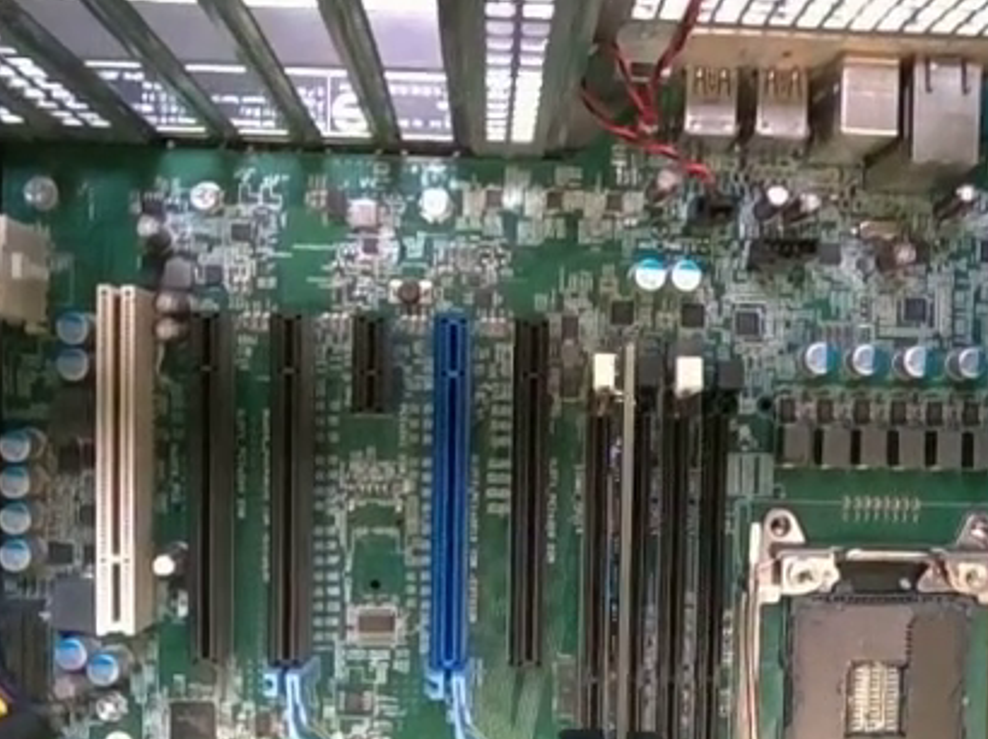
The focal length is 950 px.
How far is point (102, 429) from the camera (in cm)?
22.9
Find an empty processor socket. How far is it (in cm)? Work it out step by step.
Position in the image: (885, 682)
Edge pixels: (793, 696), (962, 704)
Size in pixels = √((962 − 793)² + (704 − 696)²) = 169 px
True size ≈ 4.7 cm
Depth = focal length × true size / size in pixels = 950 × 4.7 / 169 = 26.4 cm
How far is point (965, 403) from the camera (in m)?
0.26
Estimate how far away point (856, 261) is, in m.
0.25
